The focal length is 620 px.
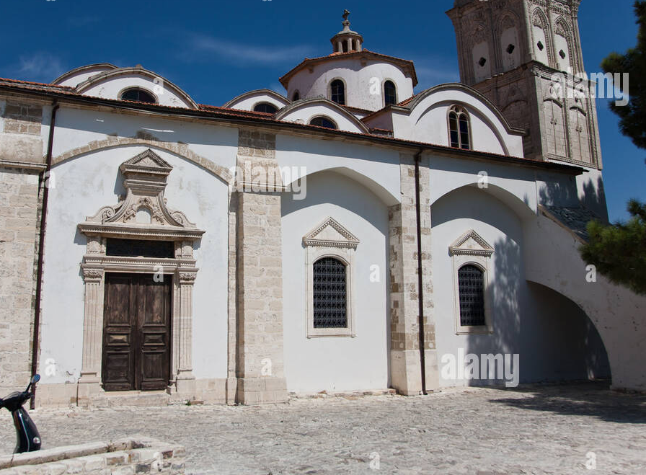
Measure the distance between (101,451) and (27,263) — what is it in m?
5.67

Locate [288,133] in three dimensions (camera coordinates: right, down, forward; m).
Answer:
(-0.73, -2.15, 12.69)

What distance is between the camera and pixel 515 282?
52.8 feet

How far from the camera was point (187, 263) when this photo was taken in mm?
11282

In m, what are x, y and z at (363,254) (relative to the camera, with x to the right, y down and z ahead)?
(0.87, 0.36, 13.81)

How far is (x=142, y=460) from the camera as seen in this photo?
516cm

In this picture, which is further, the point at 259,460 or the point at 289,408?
the point at 289,408

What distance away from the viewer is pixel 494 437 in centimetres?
853

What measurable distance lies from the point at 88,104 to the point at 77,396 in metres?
5.06

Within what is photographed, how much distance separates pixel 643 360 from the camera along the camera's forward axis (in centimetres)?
1370

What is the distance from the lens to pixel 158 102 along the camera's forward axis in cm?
1324

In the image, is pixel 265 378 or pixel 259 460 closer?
pixel 259 460

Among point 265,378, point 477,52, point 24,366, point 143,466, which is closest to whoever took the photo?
point 143,466

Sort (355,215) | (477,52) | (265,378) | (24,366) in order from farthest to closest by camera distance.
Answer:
(477,52)
(355,215)
(265,378)
(24,366)

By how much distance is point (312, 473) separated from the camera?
615 cm

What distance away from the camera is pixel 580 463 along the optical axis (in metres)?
6.94

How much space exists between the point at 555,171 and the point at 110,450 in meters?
14.5

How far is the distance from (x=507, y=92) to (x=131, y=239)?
55.2ft

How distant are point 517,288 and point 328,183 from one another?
5926 millimetres

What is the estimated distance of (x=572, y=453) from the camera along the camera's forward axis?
7526 mm

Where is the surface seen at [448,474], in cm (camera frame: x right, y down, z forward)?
(122, 233, 632)

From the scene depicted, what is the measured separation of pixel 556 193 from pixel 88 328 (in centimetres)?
1245
